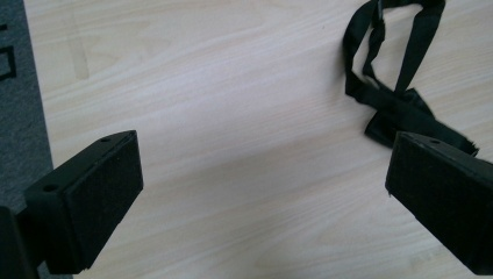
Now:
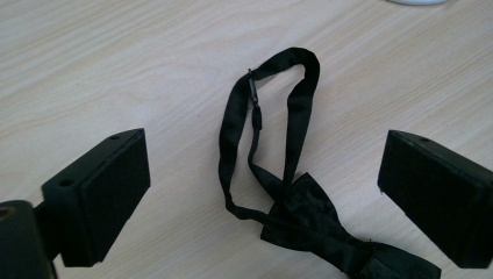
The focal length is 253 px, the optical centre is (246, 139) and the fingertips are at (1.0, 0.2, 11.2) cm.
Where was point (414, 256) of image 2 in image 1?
out of view
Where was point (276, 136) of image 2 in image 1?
[388, 57]
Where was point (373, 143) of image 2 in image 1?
[473, 81]
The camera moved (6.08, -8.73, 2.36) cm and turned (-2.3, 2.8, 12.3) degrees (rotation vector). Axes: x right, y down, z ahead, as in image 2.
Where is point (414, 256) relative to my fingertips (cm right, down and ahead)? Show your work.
In image 1: out of view, so can't triangulate
Depth ≈ 13.4 cm
Right of the camera = (x − centre x) × depth / focal length = (414 − 246) × 13.4 / 253 = 8.9 cm
Down from the camera = (y − centre y) × depth / focal length = (256 − 139) × 13.4 / 253 = 6.2 cm
Offset = (right, down, depth) − fingertips = (8.9, 6.2, 13.4) − (1.0, 0.2, 11.2) = (7.9, 6.0, 2.2) cm
Would the fingertips close on that exact spot? no
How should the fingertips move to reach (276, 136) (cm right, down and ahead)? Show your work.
In image 1: (388, 57)
Lens distortion: small
With the camera's turn undone = (388, 57) rotated by (2.3, -2.8, -12.3) degrees = (353, 21)
Disparity in y = 21 − 136 = -115 px
Pixels from centre = 21 − 139 = -118 px
Depth = (focal length × move down − pixels from centre × move ahead) / disparity = (253 × (-8.73) − (-118) × 2.36) / (-115) = (-2208.69 − (-278.48)) / (-115) = -1930.21 / (-115) = 16.8 cm
Right of the camera = (x − centre x) × depth / focal length = (276 − 246) × 16.8 / 253 = 2.0 cm
Down from the camera = (y − centre y) × depth / focal length = (136 − 139) × 16.8 / 253 = -0.2 cm
Offset = (right, down, depth) − fingertips = (2.0, -0.2, 16.8) − (1.0, 0.2, 11.2) = (1.0, -0.4, 5.6) cm
Would the fingertips close on that exact spot? no
